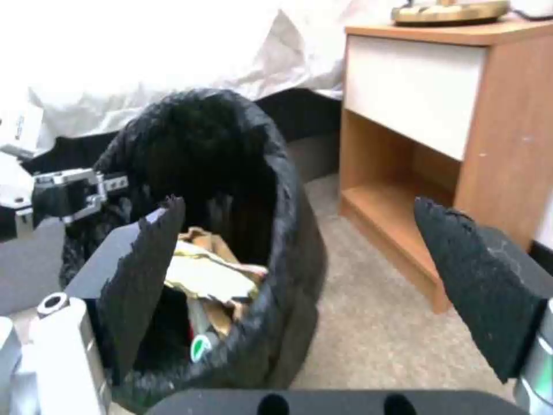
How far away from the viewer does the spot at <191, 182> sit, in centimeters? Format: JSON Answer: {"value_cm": 41.7}
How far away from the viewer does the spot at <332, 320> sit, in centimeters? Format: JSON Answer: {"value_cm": 65.6}
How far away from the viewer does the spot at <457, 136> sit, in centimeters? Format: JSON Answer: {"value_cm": 52.8}
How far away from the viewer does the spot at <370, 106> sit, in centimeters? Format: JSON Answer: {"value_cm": 73.8}
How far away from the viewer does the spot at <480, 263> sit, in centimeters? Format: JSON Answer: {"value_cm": 8.7}
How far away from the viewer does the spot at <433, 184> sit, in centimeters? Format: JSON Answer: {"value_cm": 93.5}
